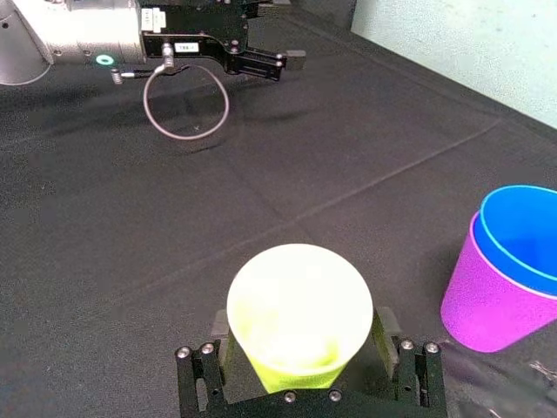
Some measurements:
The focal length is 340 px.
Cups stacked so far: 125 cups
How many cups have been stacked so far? 125 cups
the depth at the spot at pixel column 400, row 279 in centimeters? 25.6 centimetres
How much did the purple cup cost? The photo can't show that.
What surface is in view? It is a dark, creased cloth-like surface.
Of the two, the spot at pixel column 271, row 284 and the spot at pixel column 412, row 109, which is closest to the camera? The spot at pixel column 271, row 284
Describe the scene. A gripper at the bottom of the view holds a bright yellow-green cup over a dark cloth surface. To the right, a blue cup is nested inside a purple one. Another robot arm with a black gripper and a looped cable is at the upper left.
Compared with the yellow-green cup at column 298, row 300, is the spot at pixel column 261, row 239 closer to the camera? No
